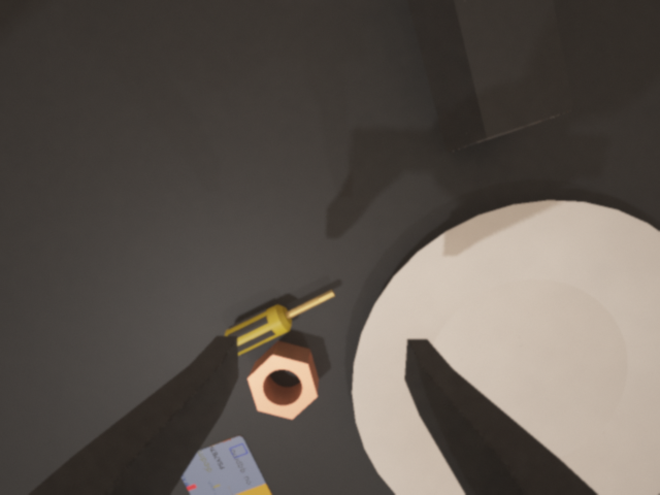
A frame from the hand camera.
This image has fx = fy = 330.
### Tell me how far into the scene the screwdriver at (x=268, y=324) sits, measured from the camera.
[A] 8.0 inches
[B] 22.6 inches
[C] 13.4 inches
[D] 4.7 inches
A

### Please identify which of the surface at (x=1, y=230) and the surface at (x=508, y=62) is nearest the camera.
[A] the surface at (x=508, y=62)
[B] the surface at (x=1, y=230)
A

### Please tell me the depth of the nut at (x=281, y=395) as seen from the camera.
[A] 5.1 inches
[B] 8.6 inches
B

